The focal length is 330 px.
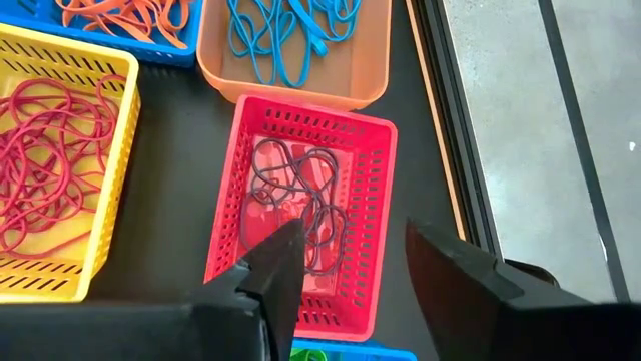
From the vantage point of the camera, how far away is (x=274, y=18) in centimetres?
27.4

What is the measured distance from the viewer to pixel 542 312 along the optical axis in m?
0.048

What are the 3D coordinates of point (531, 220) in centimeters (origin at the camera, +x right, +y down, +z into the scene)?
(84.3, 15.8, 128.4)

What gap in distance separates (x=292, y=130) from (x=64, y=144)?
166 millimetres

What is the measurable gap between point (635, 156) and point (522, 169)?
23.94 inches

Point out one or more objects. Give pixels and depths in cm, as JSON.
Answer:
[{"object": "red basket", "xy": [366, 150], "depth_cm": 26.4}]

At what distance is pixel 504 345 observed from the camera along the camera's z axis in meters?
0.057

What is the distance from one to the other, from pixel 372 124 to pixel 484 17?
139.6 centimetres

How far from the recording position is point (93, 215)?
233mm

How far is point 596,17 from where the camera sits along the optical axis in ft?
4.743

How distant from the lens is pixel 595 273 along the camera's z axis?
1335 mm

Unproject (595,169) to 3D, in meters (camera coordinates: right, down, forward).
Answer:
(1.184, -0.044, 1.381)

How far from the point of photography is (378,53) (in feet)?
0.794

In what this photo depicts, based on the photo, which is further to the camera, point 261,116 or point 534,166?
point 534,166

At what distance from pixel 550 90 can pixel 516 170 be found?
0.395m

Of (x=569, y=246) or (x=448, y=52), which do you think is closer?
(x=448, y=52)

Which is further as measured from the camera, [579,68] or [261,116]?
[579,68]

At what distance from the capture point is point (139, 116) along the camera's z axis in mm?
252
